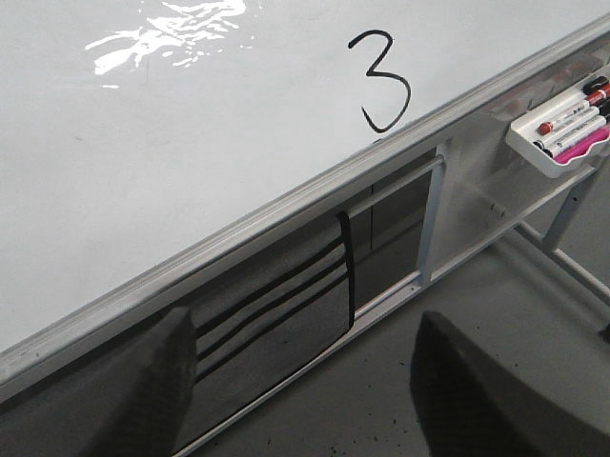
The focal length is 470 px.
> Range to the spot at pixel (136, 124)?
31.7 cm.
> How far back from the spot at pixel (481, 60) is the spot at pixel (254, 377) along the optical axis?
18.6 cm.
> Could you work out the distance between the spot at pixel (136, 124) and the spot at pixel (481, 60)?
30.3 cm.
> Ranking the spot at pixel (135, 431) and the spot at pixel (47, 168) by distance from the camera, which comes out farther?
The spot at pixel (47, 168).
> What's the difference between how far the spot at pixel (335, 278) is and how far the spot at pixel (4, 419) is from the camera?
16.3 cm.
